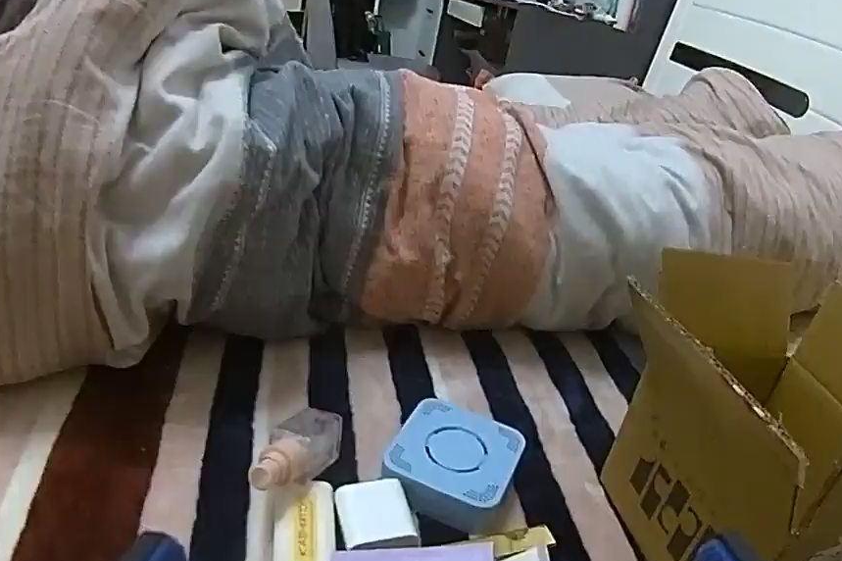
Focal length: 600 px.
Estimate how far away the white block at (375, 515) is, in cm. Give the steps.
Real size ≈ 4.4 cm
Opposite edges: (337, 522), (411, 510)
Size in the image = sqrt((411 - 337)^2 + (522 - 510)^2) = 75 px
Depth = focal length * real size / size in the image = 600 * 4.4 / 75 = 35.2 cm
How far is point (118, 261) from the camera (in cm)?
33.5
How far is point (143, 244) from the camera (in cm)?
33.8
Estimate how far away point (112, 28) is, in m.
0.296
